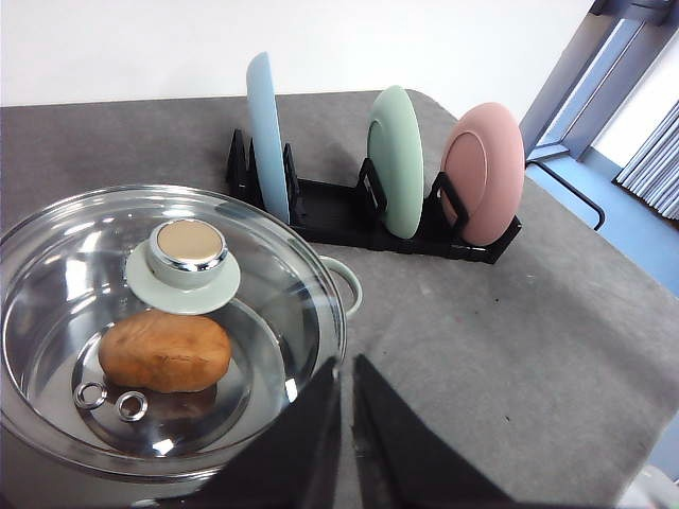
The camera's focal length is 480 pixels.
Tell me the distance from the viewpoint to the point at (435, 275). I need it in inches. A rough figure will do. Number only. 27
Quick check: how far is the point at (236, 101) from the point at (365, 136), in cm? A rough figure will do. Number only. 24
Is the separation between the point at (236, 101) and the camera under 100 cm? yep
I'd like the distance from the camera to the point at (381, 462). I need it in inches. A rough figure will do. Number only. 3
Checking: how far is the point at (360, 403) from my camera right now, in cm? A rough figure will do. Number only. 9
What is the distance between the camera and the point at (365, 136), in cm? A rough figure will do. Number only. 91
